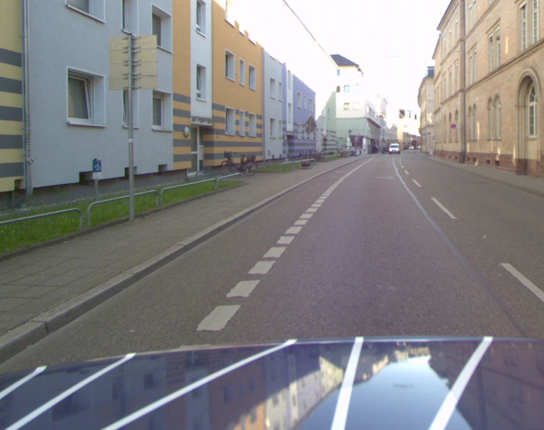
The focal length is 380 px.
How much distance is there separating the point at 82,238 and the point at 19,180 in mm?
2861

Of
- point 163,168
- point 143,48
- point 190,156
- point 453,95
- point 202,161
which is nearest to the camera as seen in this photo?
point 143,48

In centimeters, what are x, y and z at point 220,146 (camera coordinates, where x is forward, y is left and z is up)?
(1834, 217, 323)

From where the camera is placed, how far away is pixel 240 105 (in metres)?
20.3

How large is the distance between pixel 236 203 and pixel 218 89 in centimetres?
875

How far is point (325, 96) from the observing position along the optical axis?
1691 inches

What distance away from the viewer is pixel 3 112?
28.3 ft

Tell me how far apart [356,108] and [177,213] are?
5847cm

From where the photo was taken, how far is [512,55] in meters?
16.6

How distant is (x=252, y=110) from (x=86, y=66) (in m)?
12.4

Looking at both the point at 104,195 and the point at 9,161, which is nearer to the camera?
the point at 9,161

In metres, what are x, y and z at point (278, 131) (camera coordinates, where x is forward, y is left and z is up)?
(27.06, -0.63, 5.92)

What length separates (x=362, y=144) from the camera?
65128mm

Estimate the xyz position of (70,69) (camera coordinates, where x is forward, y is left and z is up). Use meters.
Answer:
(9.95, 4.65, 3.53)

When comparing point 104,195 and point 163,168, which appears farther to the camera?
point 163,168

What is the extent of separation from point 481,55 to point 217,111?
17.9 metres

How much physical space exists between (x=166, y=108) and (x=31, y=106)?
17.7 ft

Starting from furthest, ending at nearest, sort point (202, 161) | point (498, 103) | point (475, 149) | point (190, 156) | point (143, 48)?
1. point (475, 149)
2. point (498, 103)
3. point (202, 161)
4. point (190, 156)
5. point (143, 48)

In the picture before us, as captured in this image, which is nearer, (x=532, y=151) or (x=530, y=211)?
(x=530, y=211)

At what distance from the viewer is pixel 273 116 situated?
25776mm

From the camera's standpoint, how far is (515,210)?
871 cm

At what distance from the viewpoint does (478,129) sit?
23.8 metres

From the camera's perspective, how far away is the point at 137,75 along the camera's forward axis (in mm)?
7478
